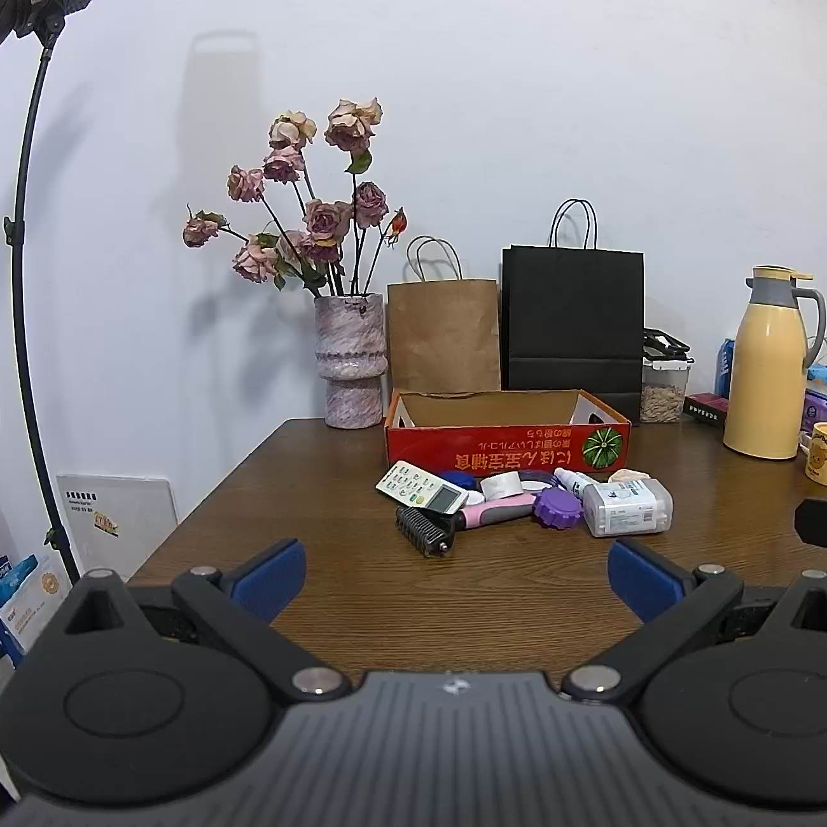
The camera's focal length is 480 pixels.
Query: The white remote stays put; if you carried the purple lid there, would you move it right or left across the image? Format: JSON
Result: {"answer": "left"}
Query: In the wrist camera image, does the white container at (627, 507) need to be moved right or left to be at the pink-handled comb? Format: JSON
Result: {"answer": "left"}
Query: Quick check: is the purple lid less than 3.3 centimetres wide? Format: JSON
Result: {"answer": false}
